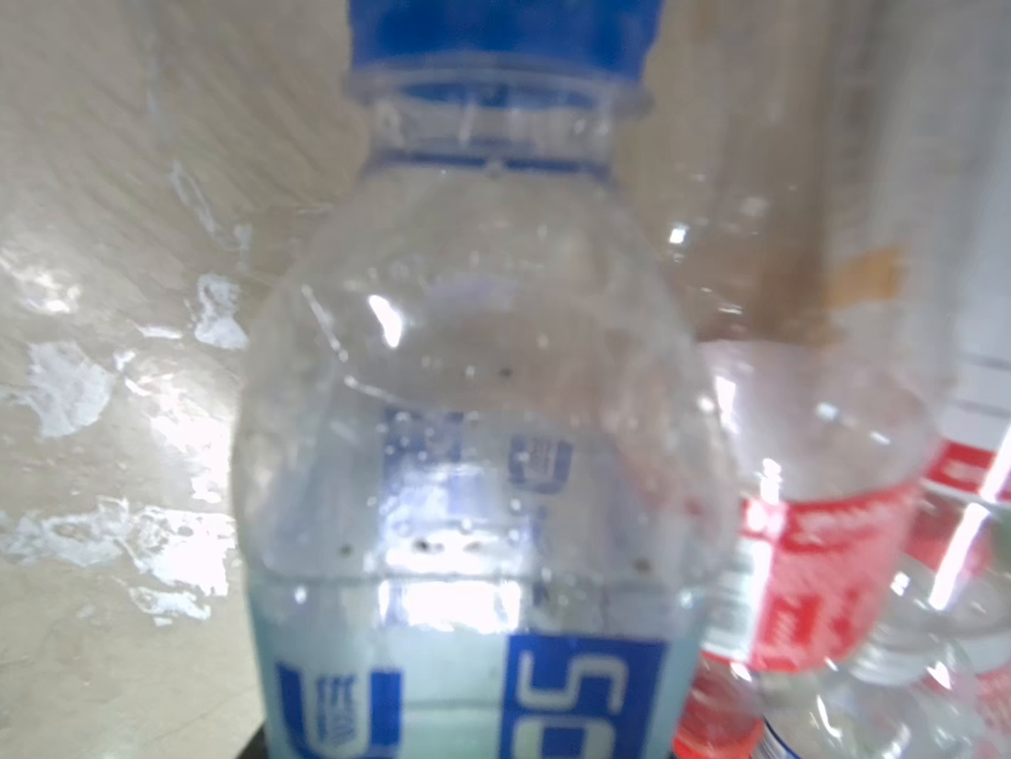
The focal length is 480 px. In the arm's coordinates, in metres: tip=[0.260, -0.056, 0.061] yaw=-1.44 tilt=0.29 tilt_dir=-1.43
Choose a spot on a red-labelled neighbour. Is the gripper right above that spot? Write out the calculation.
Red-labelled neighbour: pixel (815, 563)
Going straight down, the gripper lands at: (397, 525)
Gap right in the image: about 0.066 m
Gap up in the image: about 0.026 m, after correcting for the viewing angle (in raw pixels, the point is below the landing spot)
Image right, in the arm's axes = (cos(yaw), sin(yaw)) = (cos(-1.44), sin(-1.44)) = (0.130, -0.991)
Image up, in the arm's axes = (-sin(yaw), cos(yaw)) = (0.991, 0.130)
Move = gap right * image right + gap up * image up = 0.066 * (0.130, -0.991) + 0.026 * (0.991, 0.130) = (0.034, -0.062) m
Goal = tip + move = (0.260, -0.056) + (0.034, -0.062) = (0.294, -0.118) m
Length of the move = sqrt(0.034^2 + (-0.062)^2) = 0.071 m
Lined up (within 0.02 m)? 0.071 >= 0.02, so no
